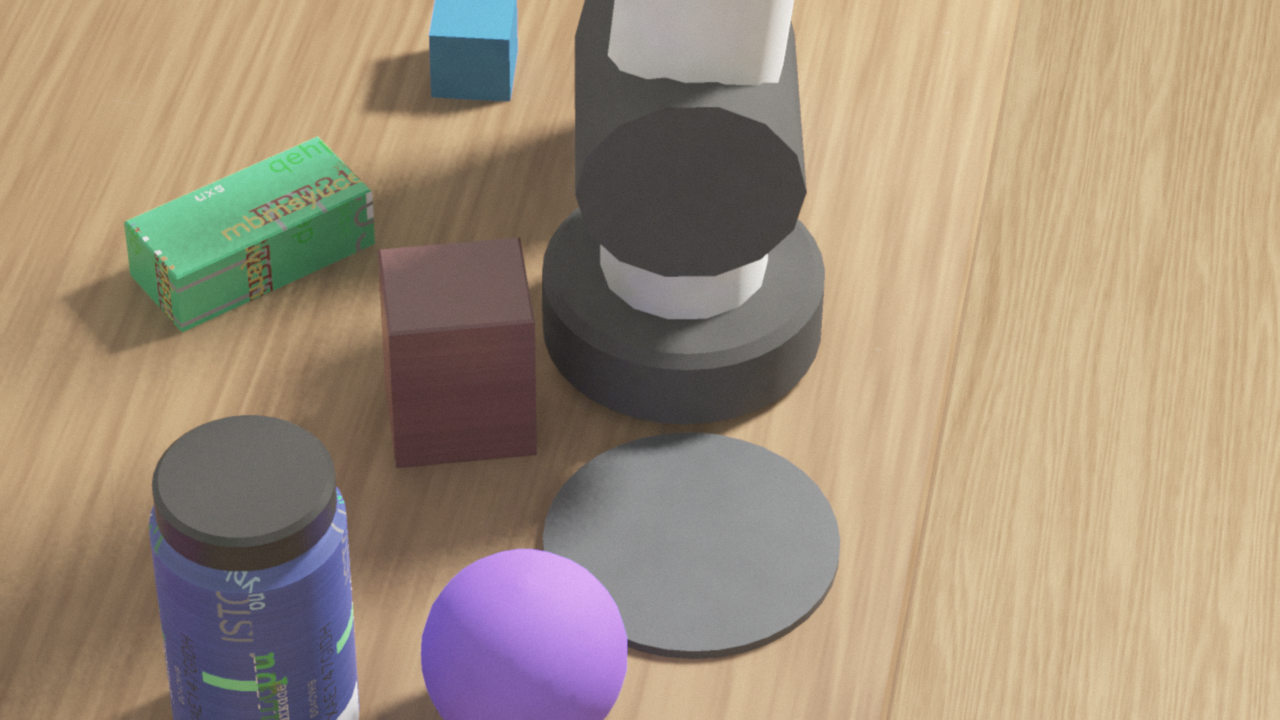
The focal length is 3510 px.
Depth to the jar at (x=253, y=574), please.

1.06 metres.

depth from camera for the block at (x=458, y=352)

1.20 metres.

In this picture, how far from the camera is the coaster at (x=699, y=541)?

1.21 metres.

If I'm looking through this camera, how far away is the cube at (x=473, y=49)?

1.36 metres.

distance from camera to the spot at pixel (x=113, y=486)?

1.23 metres.

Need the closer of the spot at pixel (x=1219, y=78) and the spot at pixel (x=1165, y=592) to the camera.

The spot at pixel (x=1165, y=592).

